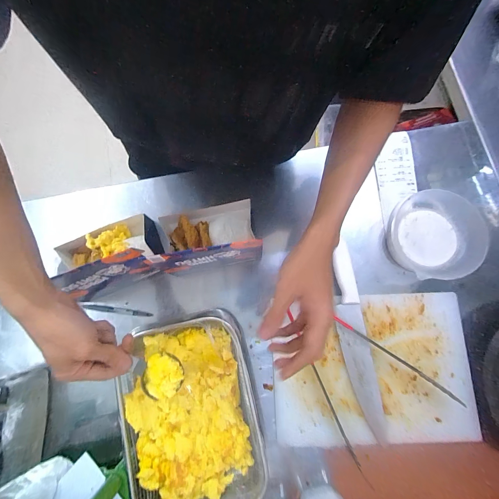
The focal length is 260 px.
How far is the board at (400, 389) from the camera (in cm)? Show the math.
Endpoints: (273, 375), (471, 375)
Real size ~ 35.7 cm
Size in the image = 471 - 273 = 198 px
Distance = focal length * real size / size in the image = 260 * 35.7 / 198 = 46.9 cm
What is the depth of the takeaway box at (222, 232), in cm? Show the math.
Endpoints: (165, 259), (262, 241)
Real size ~ 17.1 cm
Size in the image = sqrt((262 - 165)**2 + (259 - 241)**2) = 99 px
Distance = focal length * real size / size in the image = 260 * 17.1 / 99 = 44.9 cm
